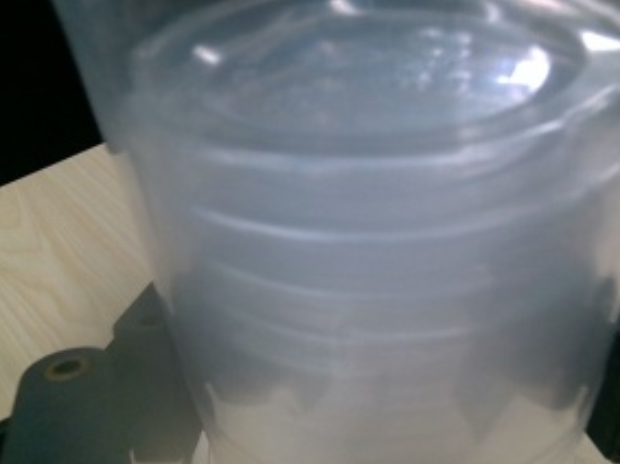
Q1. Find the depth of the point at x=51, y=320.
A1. 28.1 cm

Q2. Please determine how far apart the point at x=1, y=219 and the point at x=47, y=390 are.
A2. 37.2 cm

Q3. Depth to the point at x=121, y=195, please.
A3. 37.9 cm

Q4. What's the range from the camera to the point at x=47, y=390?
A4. 6.1 cm

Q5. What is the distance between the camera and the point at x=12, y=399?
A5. 24.1 cm

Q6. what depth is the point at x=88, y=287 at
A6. 30.0 cm

